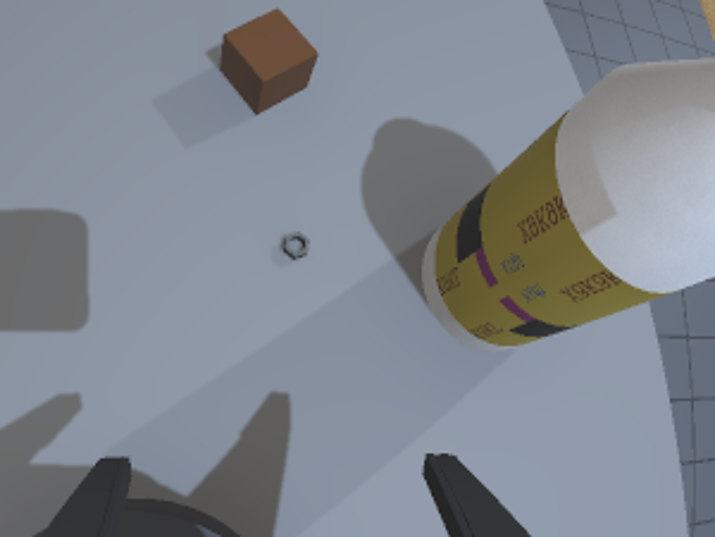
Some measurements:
> Note to self: check how much farther the block seen at (268, 60) is from the camera than the bottle seen at (639, 187).
about 10.5 cm
> Note to self: check how much farther the spot at pixel (246, 196) is from the camera than the spot at pixel (601, 158).
about 11.1 cm
> How far away from the viewer does the nut seen at (301, 239) sit?
about 26.2 cm
> Compute the depth of the spot at pixel (351, 237) in camera coordinates.
about 27.1 cm
> What's the depth of the spot at pixel (115, 237) in this frame?
about 24.4 cm
> The spot at pixel (299, 275) is how far from the camera?
about 26.0 cm
> How far does the camera sit from the spot at pixel (353, 375)?
about 25.5 cm
> Estimate the distance from the camera to the spot at pixel (351, 347).
about 25.8 cm
